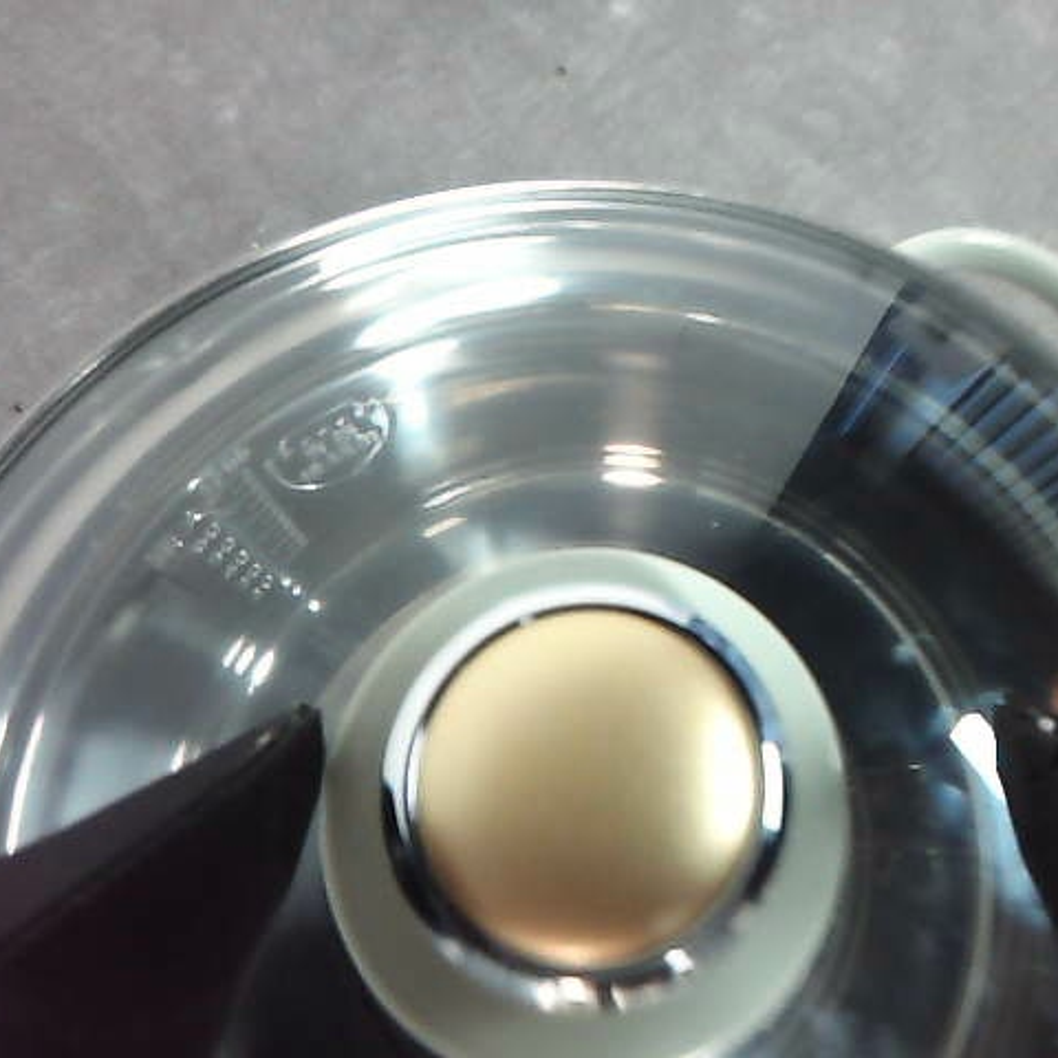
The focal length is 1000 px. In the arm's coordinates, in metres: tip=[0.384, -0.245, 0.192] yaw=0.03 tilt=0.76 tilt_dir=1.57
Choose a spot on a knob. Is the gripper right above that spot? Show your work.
Knob: at (596, 785)
Going straight down, the gripper lands at: (659, 732)
Gap right in the image ~ -0.008 m
Gap up in the image ~ -0.010 m
Image right, in the arm's axes = (cos(yaw), sin(yaw)) = (cos(0.03), sin(0.03)) = (1.000, 0.030)
Image up, in the arm's axes = (-sin(yaw), cos(yaw)) = (-0.030, 1.000)
Move = gap right * image right + gap up * image up = -0.008 * (1.000, 0.030) + (-0.010) * (-0.030, 1.000) = (-0.008, -0.010) m
Goal = tip + move = (0.384, -0.245) + (-0.008, -0.010) = (0.376, -0.255) m
Distance to move = sqrt((-0.008)**2 + (-0.010)**2) = 0.013 m
Lined up (within 0.02 m)? 0.013 < 0.02, so yes
